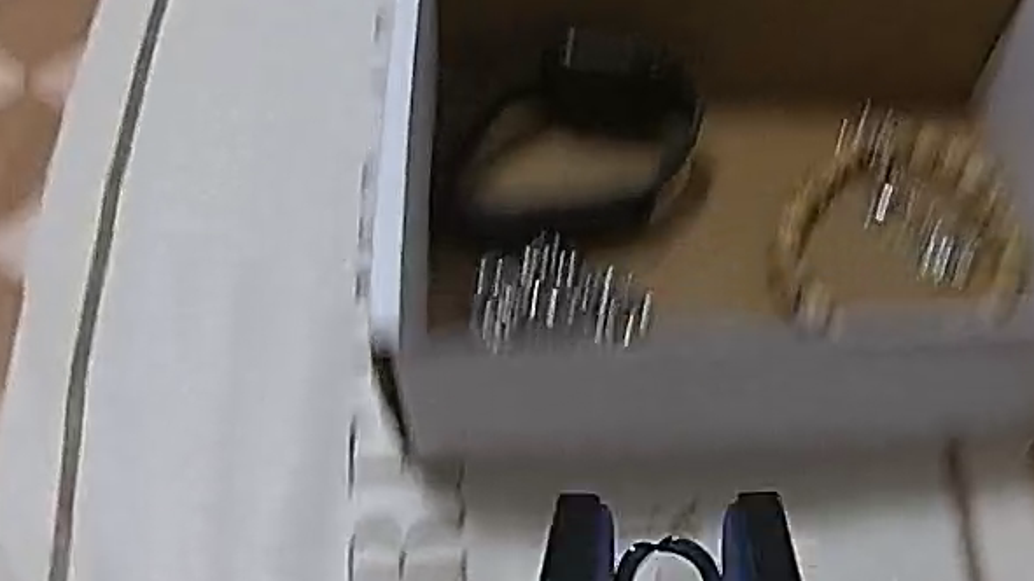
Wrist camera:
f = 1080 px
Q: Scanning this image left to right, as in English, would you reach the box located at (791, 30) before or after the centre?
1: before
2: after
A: 2
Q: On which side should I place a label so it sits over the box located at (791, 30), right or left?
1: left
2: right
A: 2
